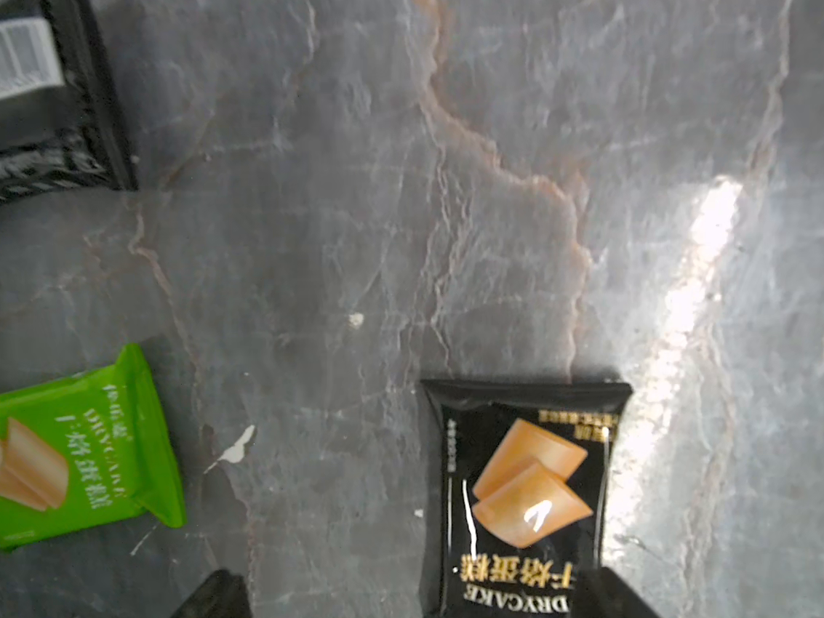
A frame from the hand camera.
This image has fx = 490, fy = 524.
<question>aligned with the black cookie packet located at (x=524, y=513) within 19 mm?</question>
<answer>no</answer>
<question>How much reach is still needed along the approach axis to get level with the black cookie packet located at (x=524, y=513)? (in millimetres)</question>
<answer>29 mm</answer>
